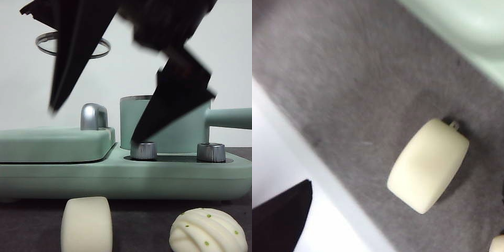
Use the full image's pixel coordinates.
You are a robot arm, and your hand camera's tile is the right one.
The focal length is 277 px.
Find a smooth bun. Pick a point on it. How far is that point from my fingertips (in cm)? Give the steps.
Where the fingertips would meet: pixel (409, 187), depth ≈ 12.3 cm
Smooth bun: pixel (429, 165), depth ≈ 17.6 cm
Forward = object depth − fingertip depth = 17.6 − 12.3 = 5.3 cm
Right of the fingertips ≈ 1.3 cm
Down from the fingertips ≈ -0.1 cm
Distance = √(forward² + right² + down²) = √(5.3² + 1.3² + (-0.1)²) = 5.5 cm
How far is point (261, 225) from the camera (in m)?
0.09
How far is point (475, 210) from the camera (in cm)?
20.2
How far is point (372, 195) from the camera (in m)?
0.23
